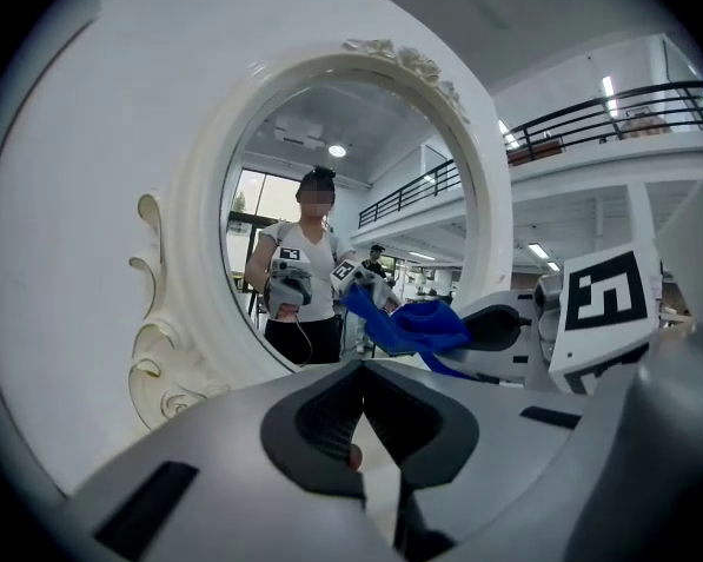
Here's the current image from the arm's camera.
i need the depth for the surface at column 331, row 392
Options: 41 millimeters | 23 millimeters | 74 millimeters | 134 millimeters
74 millimeters
Tell me the distance from the viewpoint to the surface at column 317, row 268.
Options: 246 millimeters | 710 millimeters | 418 millimeters | 1206 millimeters
710 millimeters
From the surface at column 277, row 352, how far is the surface at column 317, row 268?
Options: 516 millimeters | 909 millimeters | 292 millimeters
516 millimeters
What's the camera depth reading for the surface at column 499, row 379?
Options: 107 millimeters | 264 millimeters | 168 millimeters
107 millimeters
Tell me the distance between the camera and the surface at column 462, row 321.
Options: 168 millimeters | 287 millimeters
168 millimeters
Say the depth of the surface at column 246, row 344.
Options: 173 millimeters | 100 millimeters
173 millimeters
what depth is the surface at column 277, row 352 at
Options: 67 millimeters | 217 millimeters | 121 millimeters | 37 millimeters
217 millimeters
